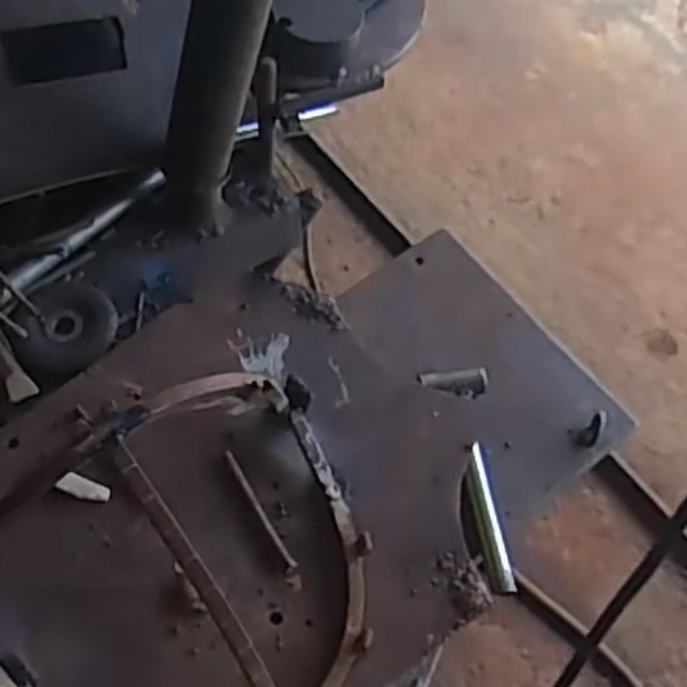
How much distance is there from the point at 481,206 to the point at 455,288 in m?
0.884

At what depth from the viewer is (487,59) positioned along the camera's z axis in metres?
2.175

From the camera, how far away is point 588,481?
1.548 m

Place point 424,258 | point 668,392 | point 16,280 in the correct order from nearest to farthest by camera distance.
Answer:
point 16,280, point 424,258, point 668,392

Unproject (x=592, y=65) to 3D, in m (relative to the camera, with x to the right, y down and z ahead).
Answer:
(0.588, -0.663, 2.252)

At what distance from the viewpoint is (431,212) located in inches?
72.96

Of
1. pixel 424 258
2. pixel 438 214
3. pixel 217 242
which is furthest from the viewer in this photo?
pixel 438 214

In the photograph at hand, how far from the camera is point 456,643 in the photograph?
4.521 feet

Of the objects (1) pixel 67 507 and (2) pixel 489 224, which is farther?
(2) pixel 489 224

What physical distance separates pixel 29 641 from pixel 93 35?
1.420 feet

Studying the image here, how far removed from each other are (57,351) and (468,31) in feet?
5.964

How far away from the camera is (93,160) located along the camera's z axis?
667 millimetres

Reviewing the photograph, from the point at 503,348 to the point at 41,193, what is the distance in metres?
0.545

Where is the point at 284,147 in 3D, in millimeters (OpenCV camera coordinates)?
(-129, -408, 1878)

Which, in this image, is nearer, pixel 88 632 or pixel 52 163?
pixel 88 632

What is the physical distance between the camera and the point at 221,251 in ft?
2.385

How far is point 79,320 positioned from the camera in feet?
2.096

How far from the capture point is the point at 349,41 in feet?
2.402

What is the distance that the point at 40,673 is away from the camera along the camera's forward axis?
19.48 inches

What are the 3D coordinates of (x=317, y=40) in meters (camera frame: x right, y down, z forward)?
(-0.022, -0.234, 0.706)

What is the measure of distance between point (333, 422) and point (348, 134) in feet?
4.520

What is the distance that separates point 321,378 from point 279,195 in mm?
195

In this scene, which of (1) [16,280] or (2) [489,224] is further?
(2) [489,224]
